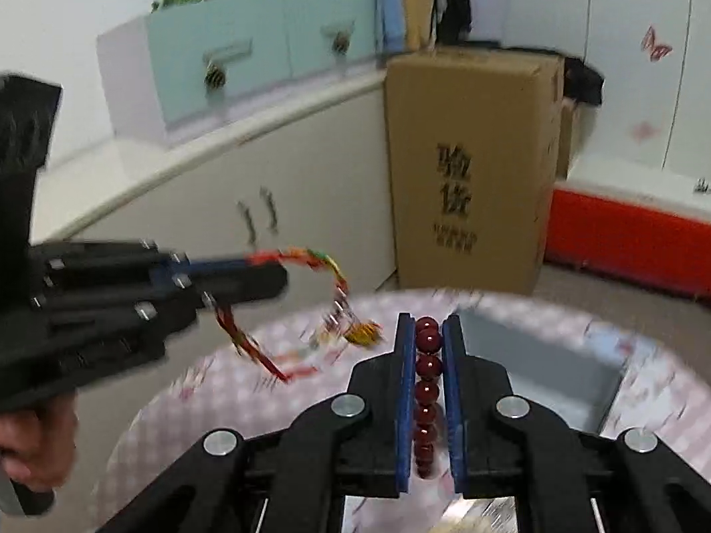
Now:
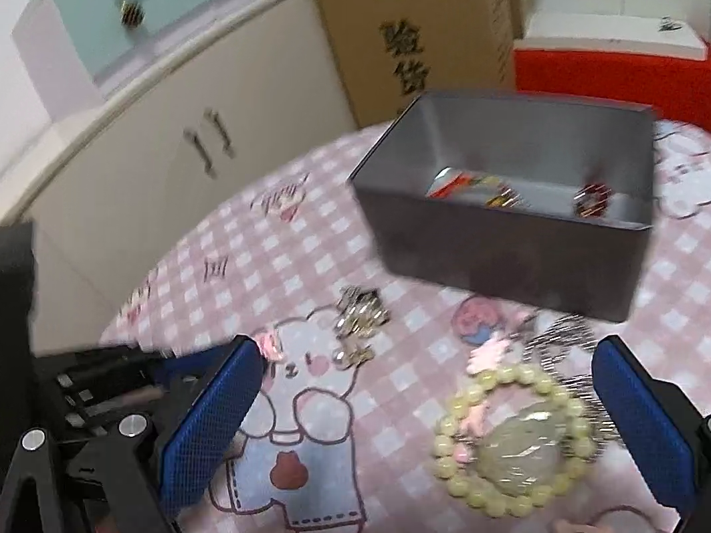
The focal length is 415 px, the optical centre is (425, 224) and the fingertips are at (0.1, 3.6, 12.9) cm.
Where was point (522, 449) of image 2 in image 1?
out of view
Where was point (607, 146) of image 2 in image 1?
[580, 382]
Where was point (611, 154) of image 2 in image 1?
[583, 387]
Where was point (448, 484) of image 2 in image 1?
out of view
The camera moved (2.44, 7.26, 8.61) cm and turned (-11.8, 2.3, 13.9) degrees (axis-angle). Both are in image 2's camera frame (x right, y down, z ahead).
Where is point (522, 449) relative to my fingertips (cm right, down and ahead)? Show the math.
In image 1: out of view, so can't triangulate
Estimated depth: about 15.0 cm
Right of the camera: about 4.0 cm
Down from the camera: about 9.3 cm
From the fingertips = (right, down, depth) - fingertips = (4.0, 9.3, 15.0) - (0.1, 3.6, 12.9) = (3.9, 5.7, 2.1) cm
Would the fingertips close on that exact spot? no
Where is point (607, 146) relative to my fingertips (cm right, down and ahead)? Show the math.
In image 1: (580, 382)
Lens distortion: too large to triangulate
Estimated depth: about 22.2 cm
Right of the camera: about 10.6 cm
Down from the camera: about -4.5 cm
From the fingertips = (right, down, depth) - fingertips = (10.6, -4.5, 22.2) - (0.1, 3.6, 12.9) = (10.5, -8.1, 9.3) cm
Would the fingertips close on that exact spot? no
